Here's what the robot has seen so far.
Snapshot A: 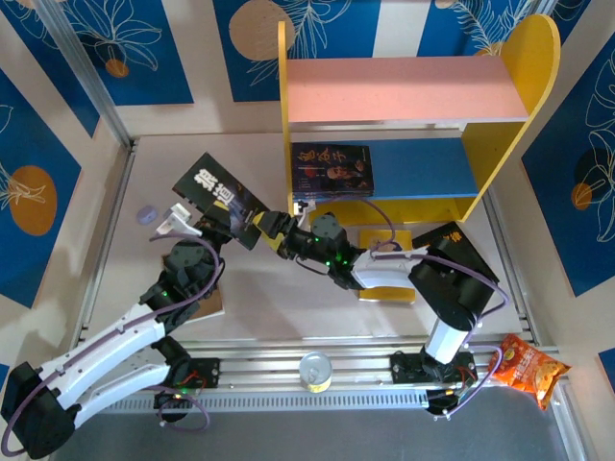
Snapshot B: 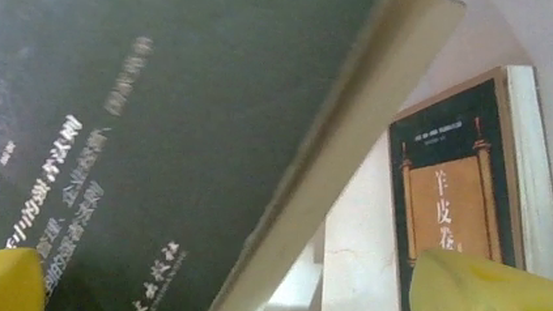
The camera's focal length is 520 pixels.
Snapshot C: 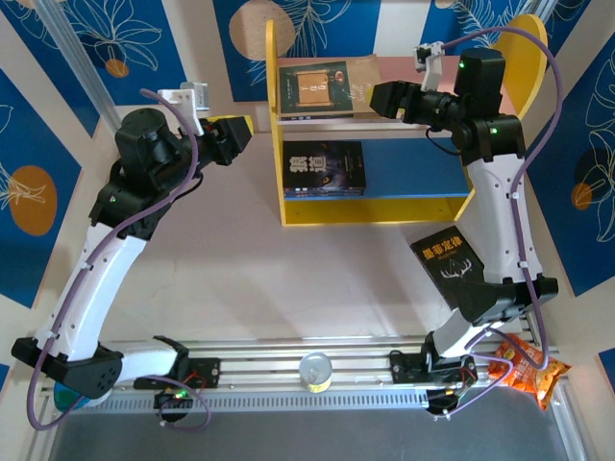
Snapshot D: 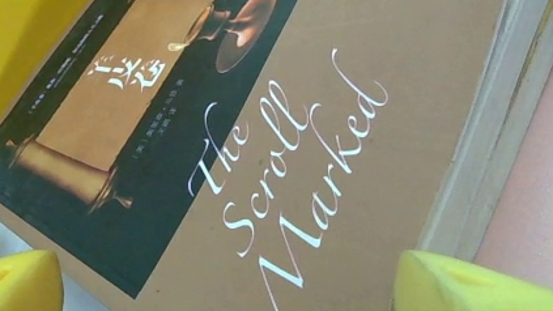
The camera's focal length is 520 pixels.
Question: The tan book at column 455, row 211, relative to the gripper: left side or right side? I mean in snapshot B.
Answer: Right

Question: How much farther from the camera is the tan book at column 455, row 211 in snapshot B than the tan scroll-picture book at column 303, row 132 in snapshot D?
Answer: 16.7 centimetres

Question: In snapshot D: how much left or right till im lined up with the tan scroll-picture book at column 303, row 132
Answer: 2.0 centimetres to the right

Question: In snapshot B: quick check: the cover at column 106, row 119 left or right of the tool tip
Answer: Left

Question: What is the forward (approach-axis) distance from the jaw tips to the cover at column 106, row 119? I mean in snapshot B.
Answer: 1.1 centimetres

